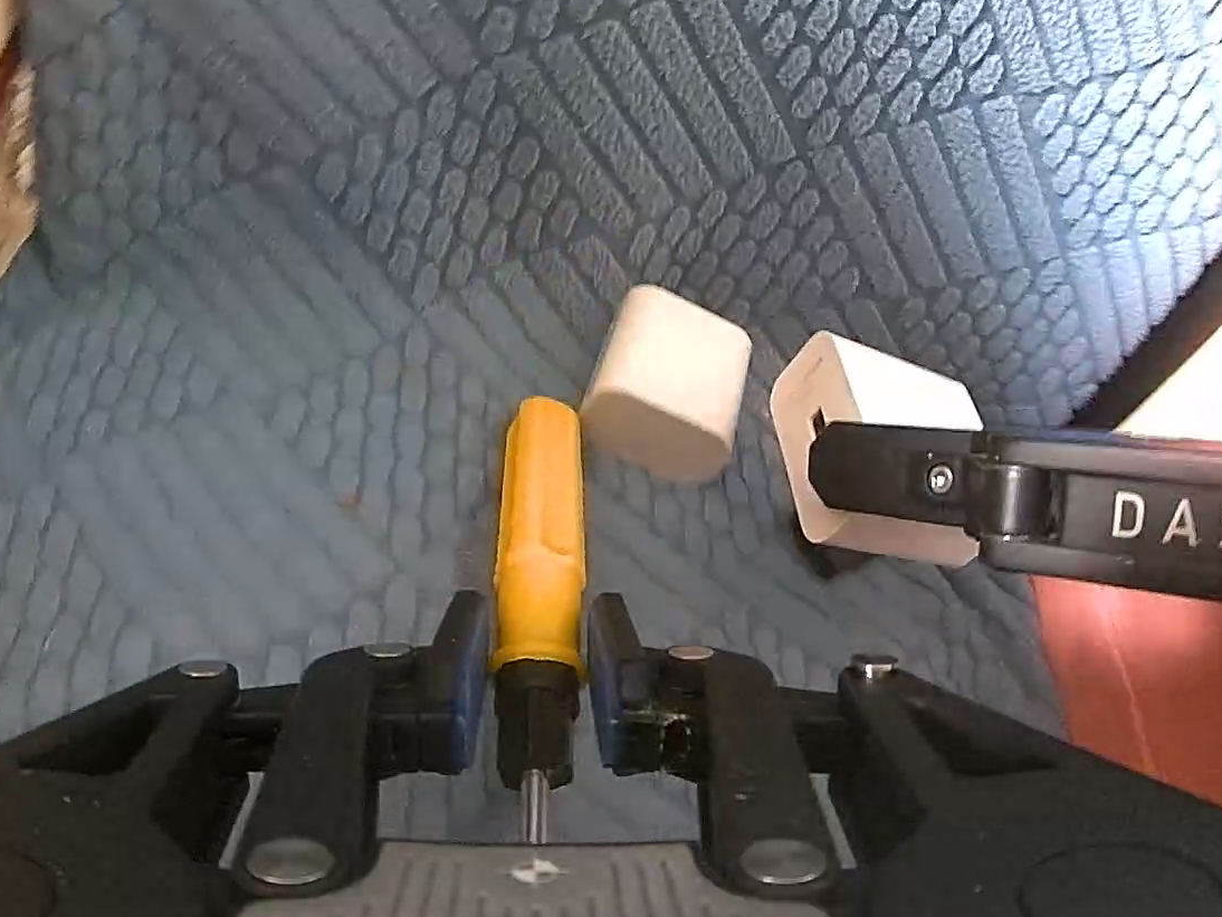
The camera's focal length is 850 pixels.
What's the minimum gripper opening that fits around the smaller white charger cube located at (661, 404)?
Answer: ~4.1 cm.
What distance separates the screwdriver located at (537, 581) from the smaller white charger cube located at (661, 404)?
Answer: ~8.4 cm.
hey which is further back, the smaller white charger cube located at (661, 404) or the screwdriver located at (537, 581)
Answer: The smaller white charger cube.
